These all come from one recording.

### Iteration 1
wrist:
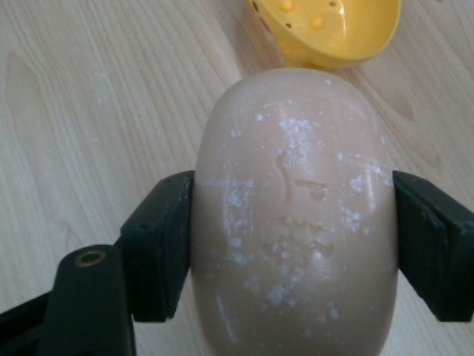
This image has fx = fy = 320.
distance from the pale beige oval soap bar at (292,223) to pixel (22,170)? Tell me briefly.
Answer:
~20.4 cm
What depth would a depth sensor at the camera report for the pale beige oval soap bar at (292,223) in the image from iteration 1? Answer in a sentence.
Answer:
It's about 6.8 cm away.
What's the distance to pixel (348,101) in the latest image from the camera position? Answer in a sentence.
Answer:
It's roughly 7.8 cm from the lens.

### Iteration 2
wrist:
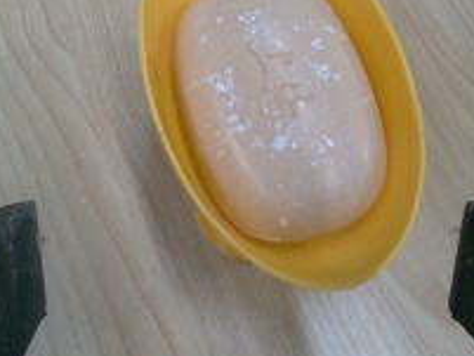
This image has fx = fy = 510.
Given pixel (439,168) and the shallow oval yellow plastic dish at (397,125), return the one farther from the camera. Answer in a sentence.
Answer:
Pixel (439,168) is the farther one.
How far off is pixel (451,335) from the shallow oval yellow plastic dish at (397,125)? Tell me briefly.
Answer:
~8.2 cm
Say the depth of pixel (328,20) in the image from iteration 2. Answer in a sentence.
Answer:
Pixel (328,20) in the image from iteration 2 sits about 16.2 cm away.
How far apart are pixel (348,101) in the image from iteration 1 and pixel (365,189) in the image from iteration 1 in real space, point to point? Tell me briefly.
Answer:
2.3 cm
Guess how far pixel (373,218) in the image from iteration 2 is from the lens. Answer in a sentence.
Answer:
The depth is 15.1 cm.
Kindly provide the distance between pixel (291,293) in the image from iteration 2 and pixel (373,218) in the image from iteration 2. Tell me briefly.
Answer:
Roughly 4.9 cm in a straight line.
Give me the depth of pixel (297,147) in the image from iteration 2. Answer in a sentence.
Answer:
The camera is 14.7 cm from pixel (297,147) in the image from iteration 2.
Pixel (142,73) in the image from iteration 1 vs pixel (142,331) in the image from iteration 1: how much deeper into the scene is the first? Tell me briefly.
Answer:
by 3.1 cm
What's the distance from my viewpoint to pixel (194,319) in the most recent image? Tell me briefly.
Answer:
About 17.9 cm from the camera.
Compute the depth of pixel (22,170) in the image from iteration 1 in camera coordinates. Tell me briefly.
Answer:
About 21.1 cm.
